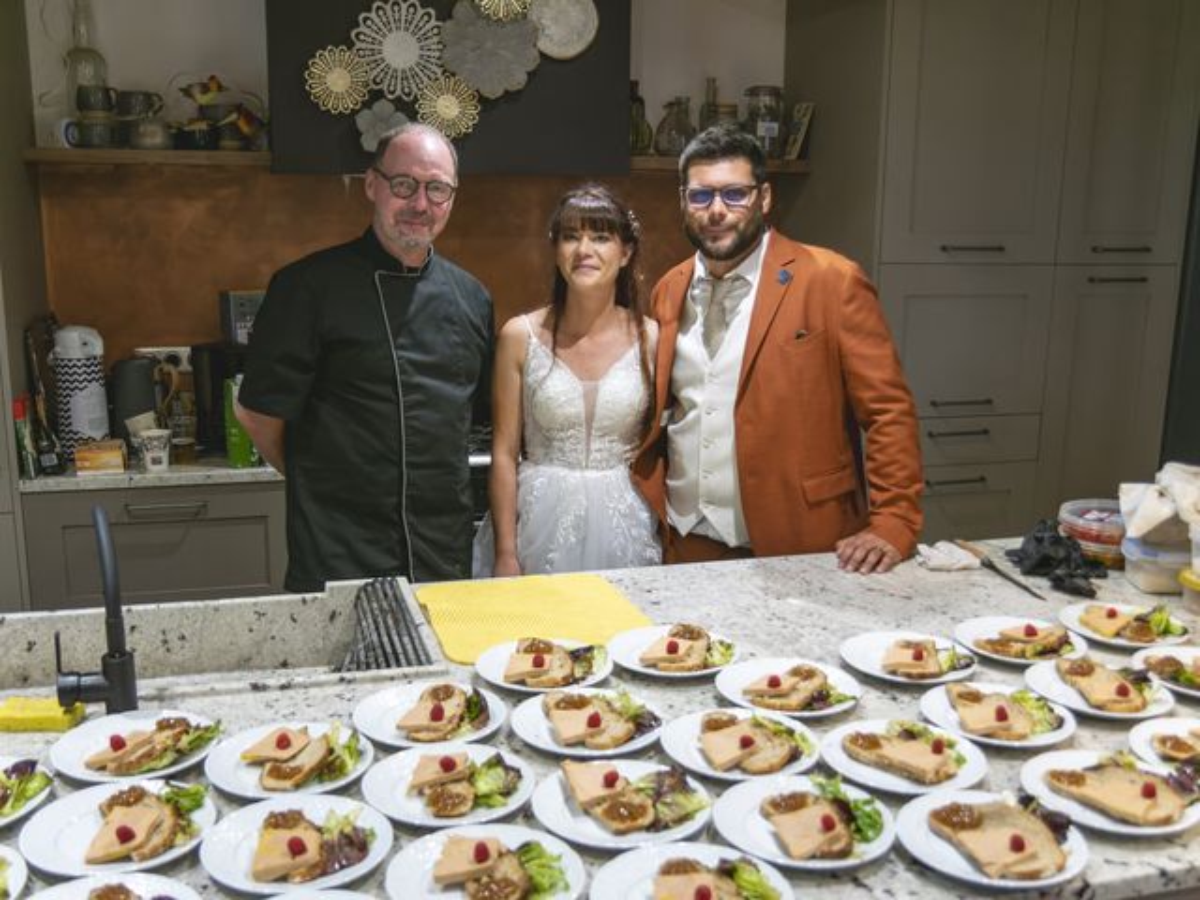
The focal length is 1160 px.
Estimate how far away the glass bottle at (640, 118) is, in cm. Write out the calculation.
Edge pixels: (637, 80), (640, 155)
Physical size: about 24.7 cm
Size in the image = sqrt((640 - 637)^2 + (155 - 80)^2) = 75 px
Distance = focal length * physical size / size in the image = 1160 * 24.7 / 75 = 382.0 cm
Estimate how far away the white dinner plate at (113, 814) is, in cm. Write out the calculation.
Edge pixels: (17, 837), (216, 817)
Physical size: about 20.9 cm
Size in the image = sqrt((216 - 17)^2 + (837 - 817)^2) = 200 px
Distance = focal length * physical size / size in the image = 1160 * 20.9 / 200 = 121.2 cm
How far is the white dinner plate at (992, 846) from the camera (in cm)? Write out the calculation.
Edge pixels: (896, 824), (1088, 854)
Physical size: about 20.0 cm
Size in the image = sqrt((1088 - 896)^2 + (854 - 824)^2) = 194 px
Distance = focal length * physical size / size in the image = 1160 * 20.0 / 194 = 119.6 cm
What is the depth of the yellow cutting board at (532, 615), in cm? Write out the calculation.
Edge pixels: (430, 626), (638, 607)
Physical size: about 34.4 cm
Size in the image = sqrt((638 - 430)^2 + (626 - 607)^2) = 209 px
Distance = focal length * physical size / size in the image = 1160 * 34.4 / 209 = 190.9 cm
